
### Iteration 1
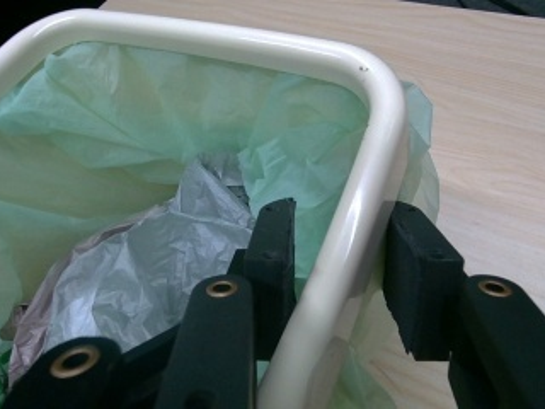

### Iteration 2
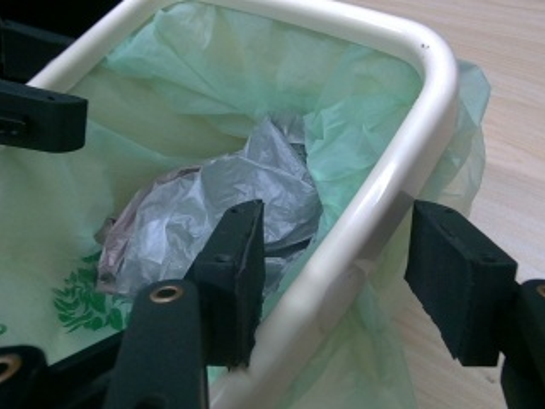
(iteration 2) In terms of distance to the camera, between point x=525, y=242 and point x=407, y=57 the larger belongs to point x=525, y=242.
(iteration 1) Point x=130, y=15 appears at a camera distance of 13.7 centimetres.
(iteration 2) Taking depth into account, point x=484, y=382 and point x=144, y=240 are 18.4 centimetres apart.
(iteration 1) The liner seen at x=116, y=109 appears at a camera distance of 16.2 centimetres.
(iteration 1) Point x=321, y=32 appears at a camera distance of 34.2 centimetres.
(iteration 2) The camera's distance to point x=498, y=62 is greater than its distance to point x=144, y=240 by 8.7 centimetres.
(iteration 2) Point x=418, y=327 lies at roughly 20.0 centimetres from the camera.
